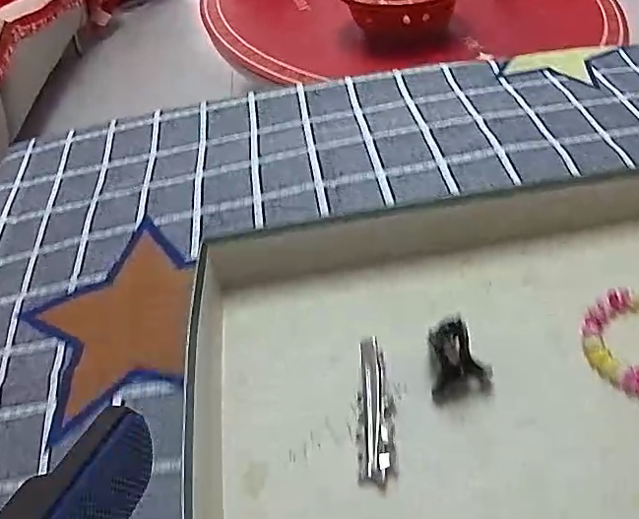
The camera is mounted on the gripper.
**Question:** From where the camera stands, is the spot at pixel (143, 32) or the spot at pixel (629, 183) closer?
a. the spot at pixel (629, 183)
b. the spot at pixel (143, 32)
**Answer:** a. the spot at pixel (629, 183)

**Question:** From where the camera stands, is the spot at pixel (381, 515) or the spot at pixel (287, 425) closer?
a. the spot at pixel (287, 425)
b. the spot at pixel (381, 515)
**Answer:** b. the spot at pixel (381, 515)

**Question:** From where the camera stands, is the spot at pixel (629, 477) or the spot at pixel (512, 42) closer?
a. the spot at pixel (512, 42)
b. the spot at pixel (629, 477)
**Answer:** b. the spot at pixel (629, 477)

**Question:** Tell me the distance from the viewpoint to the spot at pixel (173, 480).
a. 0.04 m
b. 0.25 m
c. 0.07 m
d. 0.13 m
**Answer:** b. 0.25 m

